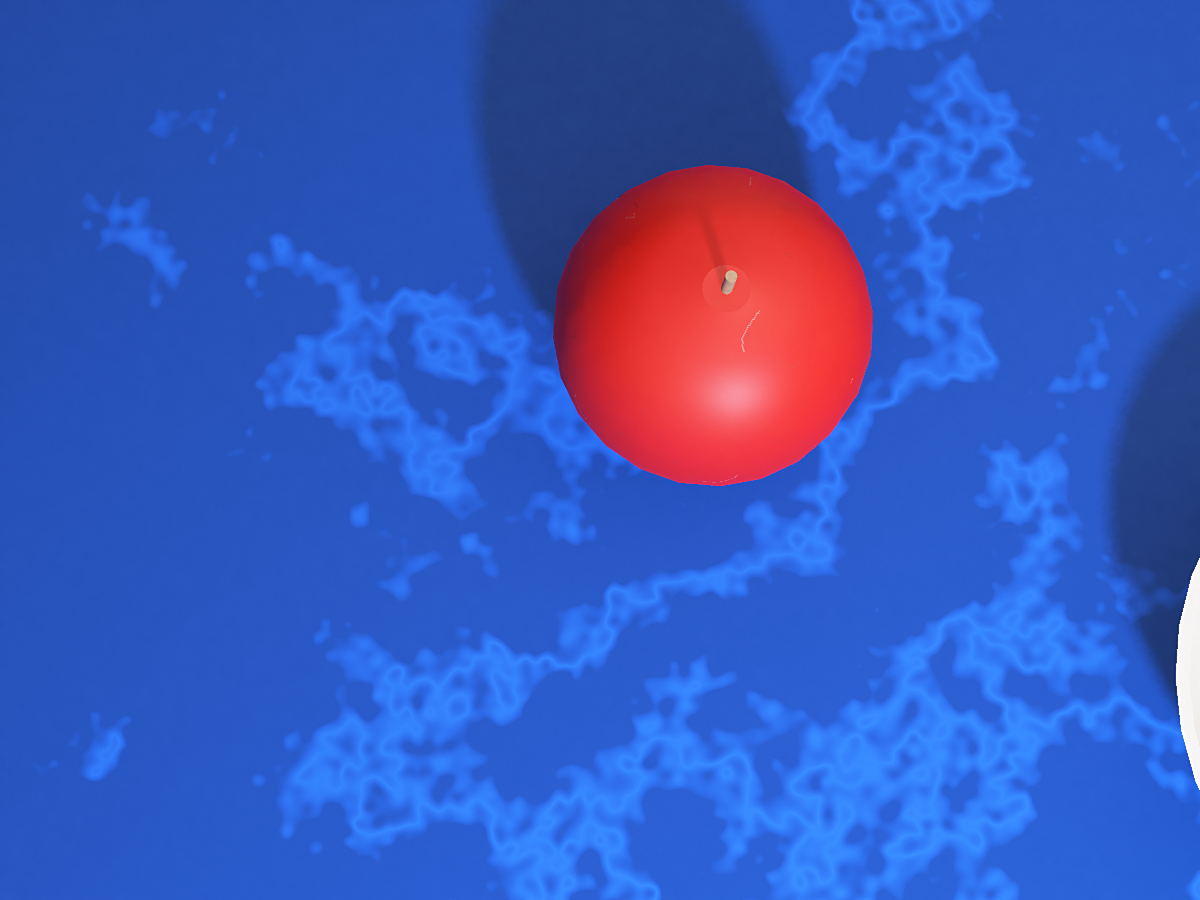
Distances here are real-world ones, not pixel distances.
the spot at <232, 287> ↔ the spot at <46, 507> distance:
69 millimetres
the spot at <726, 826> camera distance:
510 millimetres
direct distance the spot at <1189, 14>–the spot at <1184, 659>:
173 millimetres
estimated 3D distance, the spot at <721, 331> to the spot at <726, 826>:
123 millimetres
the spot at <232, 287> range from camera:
529 millimetres
